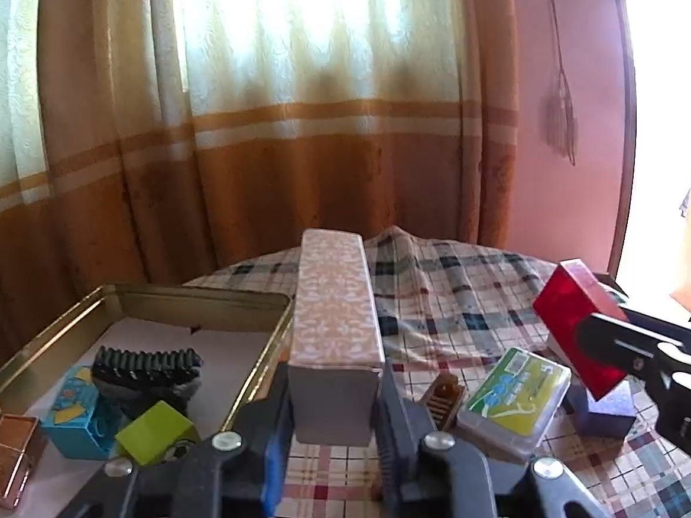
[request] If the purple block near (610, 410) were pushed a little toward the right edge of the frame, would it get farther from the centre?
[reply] Yes
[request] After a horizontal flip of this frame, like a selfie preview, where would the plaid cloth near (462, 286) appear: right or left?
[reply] Left
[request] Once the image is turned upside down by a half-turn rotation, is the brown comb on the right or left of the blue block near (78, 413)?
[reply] Left
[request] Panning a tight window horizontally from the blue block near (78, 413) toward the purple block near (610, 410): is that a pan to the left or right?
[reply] Right
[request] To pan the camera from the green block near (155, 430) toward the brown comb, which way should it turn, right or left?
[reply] Right
